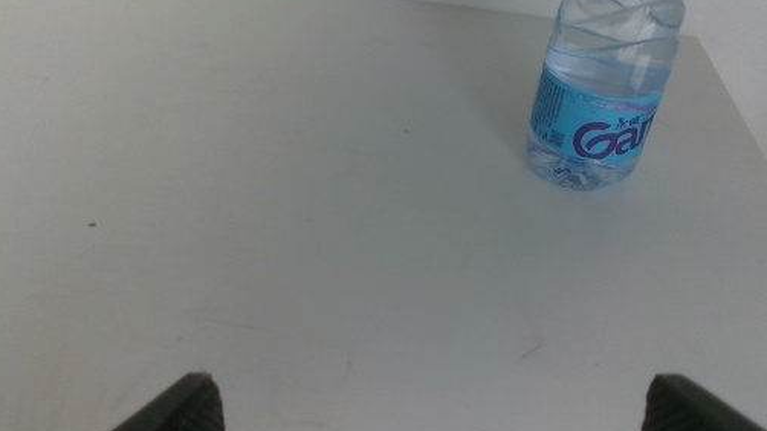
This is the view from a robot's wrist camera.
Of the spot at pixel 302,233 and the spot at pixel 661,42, the spot at pixel 302,233 is lower.
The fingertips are 128 millimeters off the table.
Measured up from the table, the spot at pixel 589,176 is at 15 millimeters.
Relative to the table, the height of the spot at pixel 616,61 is 81 millimeters.
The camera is 227 millimeters above the table.
